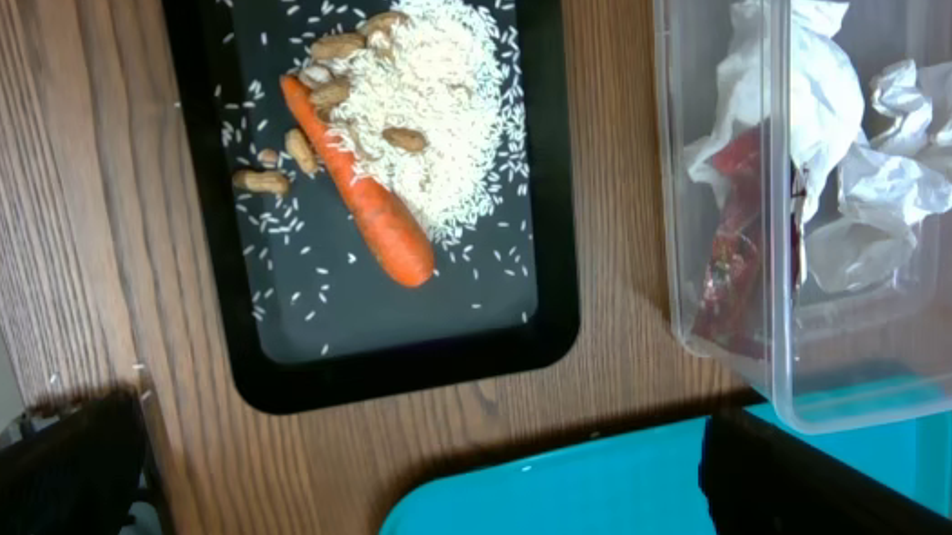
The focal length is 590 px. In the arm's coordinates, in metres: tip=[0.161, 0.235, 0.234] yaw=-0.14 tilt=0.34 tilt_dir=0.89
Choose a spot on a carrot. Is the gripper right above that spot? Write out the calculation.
Carrot: pixel (392, 231)
Where the gripper would land: (344, 212)
Gap right in the picture ≈ 0.024 m
Gap up in the picture ≈ -0.007 m
Picture right, in the arm's axes = (cos(yaw), sin(yaw)) = (cos(-0.14), sin(-0.14)) = (0.990, -0.140)
Picture up, in the arm's axes = (-sin(yaw), cos(yaw)) = (0.140, 0.990)
Move = gap right * picture right + gap up * picture up = 0.024 * (0.990, -0.140) + (-0.007) * (0.140, 0.990) = (0.023, -0.010) m
New position = tip + move = (0.161, 0.235) + (0.023, -0.010) = (0.184, 0.225) m
Length of the move = sqrt(0.023^2 + (-0.010)^2) = 0.025 m
Lined up (within 0.02 m)? 0.025 >= 0.02, so no
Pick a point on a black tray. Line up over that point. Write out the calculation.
Black tray: pixel (485, 325)
Where the gripper would land: (344, 212)
Gap right in the picture ≈ 0.084 m
Gap up in the picture ≈ -0.070 m
Picture right, in the arm's axes = (cos(yaw), sin(yaw)) = (cos(-0.14), sin(-0.14)) = (0.990, -0.140)
Picture up, in the arm's axes = (-sin(yaw), cos(yaw)) = (0.140, 0.990)
Move = gap right * picture right + gap up * picture up = 0.084 * (0.990, -0.140) + (-0.070) * (0.140, 0.990) = (0.073, -0.081) m
New position = tip + move = (0.161, 0.235) + (0.073, -0.081) = (0.234, 0.154) m
Length of the move = sqrt(0.073^2 + (-0.081)^2) = 0.109 m
Already lined up (within 0.02 m)? 0.109 >= 0.02, so no
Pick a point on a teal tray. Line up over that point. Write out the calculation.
Teal tray: pixel (606, 492)
Where the gripper would land: (344, 212)
Gap right in the picture ≈ 0.172 m
Gap up in the picture ≈ -0.192 m
Picture right, in the arm's axes = (cos(yaw), sin(yaw)) = (cos(-0.14), sin(-0.14)) = (0.990, -0.140)
Picture up, in the arm's axes = (-sin(yaw), cos(yaw)) = (0.140, 0.990)
Move = gap right * picture right + gap up * picture up = 0.172 * (0.990, -0.140) + (-0.192) * (0.140, 0.990) = (0.143, -0.214) m
New position = tip + move = (0.161, 0.235) + (0.143, -0.214) = (0.304, 0.021) m
Length of the move = sqrt(0.143^2 + (-0.214)^2) = 0.257 m
Already lined up (within 0.02 m)? 0.257 >= 0.02, so no
